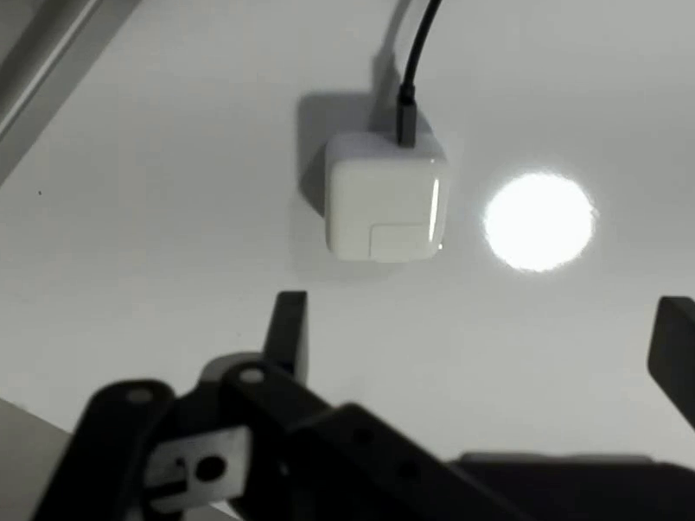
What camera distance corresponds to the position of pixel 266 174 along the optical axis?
0.857 ft

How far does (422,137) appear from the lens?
0.812 feet

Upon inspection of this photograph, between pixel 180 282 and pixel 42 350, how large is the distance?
78 millimetres

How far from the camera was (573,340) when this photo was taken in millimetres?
312

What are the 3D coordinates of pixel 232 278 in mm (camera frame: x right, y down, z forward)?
(-52, 8, 287)

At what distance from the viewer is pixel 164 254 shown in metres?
0.279

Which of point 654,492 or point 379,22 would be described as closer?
point 654,492

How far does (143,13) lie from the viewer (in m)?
0.229

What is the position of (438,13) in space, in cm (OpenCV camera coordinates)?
(3.4, -9.1, 23.0)

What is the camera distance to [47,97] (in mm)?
243

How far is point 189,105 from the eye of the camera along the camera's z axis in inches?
9.68

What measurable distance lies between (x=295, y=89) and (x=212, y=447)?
0.163m

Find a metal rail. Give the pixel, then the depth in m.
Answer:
[14,114], 0.247 m

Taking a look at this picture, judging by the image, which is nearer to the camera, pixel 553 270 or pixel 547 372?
pixel 553 270

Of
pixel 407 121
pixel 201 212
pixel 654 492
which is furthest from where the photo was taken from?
pixel 201 212

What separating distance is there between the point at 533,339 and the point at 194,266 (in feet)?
0.544

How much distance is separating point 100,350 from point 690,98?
0.282 metres

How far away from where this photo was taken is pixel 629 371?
32.3cm

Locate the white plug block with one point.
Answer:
[385, 199]
